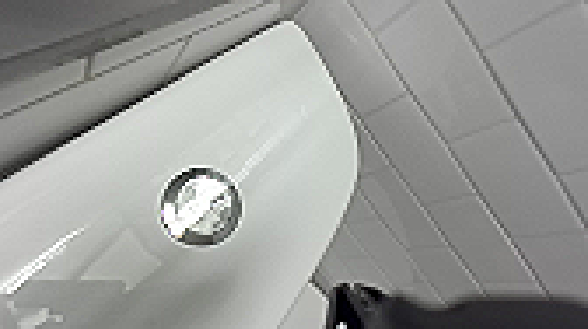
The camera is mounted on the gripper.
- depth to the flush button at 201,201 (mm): 225
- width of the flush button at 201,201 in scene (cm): 5.4
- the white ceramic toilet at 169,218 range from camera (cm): 21.0
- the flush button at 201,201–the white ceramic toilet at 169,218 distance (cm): 2.5
